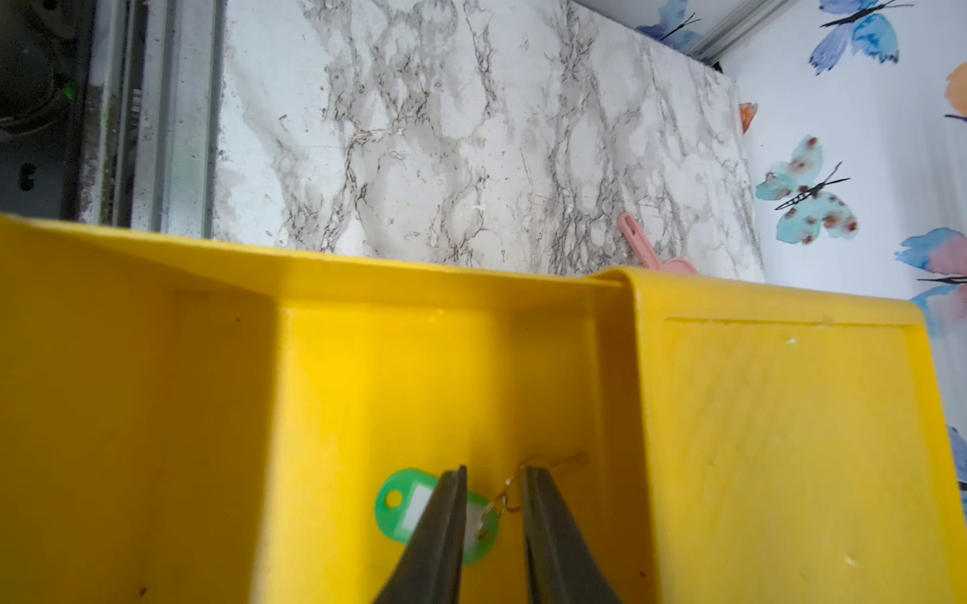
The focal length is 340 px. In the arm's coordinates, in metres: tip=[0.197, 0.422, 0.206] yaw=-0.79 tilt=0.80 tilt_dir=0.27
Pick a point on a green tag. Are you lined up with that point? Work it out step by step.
Green tag: at (408, 487)
Where the gripper would land, going straight down: (376, 417)
Gap right in the image ≈ -0.010 m (measured parallel to the ground, though from here the point appears right of the landing spot)
Gap up in the image ≈ -0.010 m
Image right, in the arm's axes = (cos(yaw), sin(yaw)) = (cos(-0.79), sin(-0.79)) = (0.704, -0.710)
Image up, in the arm's axes = (-sin(yaw), cos(yaw)) = (0.710, 0.704)
Move = gap right * image right + gap up * image up = -0.010 * (0.704, -0.710) + (-0.010) * (0.710, 0.704) = (-0.014, 0.000) m
Target = tip + move = (0.197, 0.422) + (-0.014, 0.000) = (0.183, 0.422) m
Distance to move = sqrt((-0.014)^2 + 0.000^2) = 0.014 m
Lined up (within 0.02 m)? 0.014 < 0.02, so yes
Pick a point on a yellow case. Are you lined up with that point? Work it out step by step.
Yellow case: at (777, 388)
Where the gripper would land, going straight down: (376, 417)
Gap right in the image ≈ 0.092 m
Gap up in the image ≈ 0.027 m
Image right, in the arm's axes = (cos(yaw), sin(yaw)) = (cos(-0.79), sin(-0.79)) = (0.704, -0.710)
Image up, in the arm's axes = (-sin(yaw), cos(yaw)) = (0.710, 0.704)
Move = gap right * image right + gap up * image up = 0.092 * (0.704, -0.710) + 0.027 * (0.710, 0.704) = (0.084, -0.046) m
Target = tip + move = (0.197, 0.422) + (0.084, -0.046) = (0.281, 0.376) m
Distance to move = sqrt(0.084^2 + (-0.046)^2) = 0.096 m
Lined up (within 0.02 m)? 0.096 >= 0.02, so no
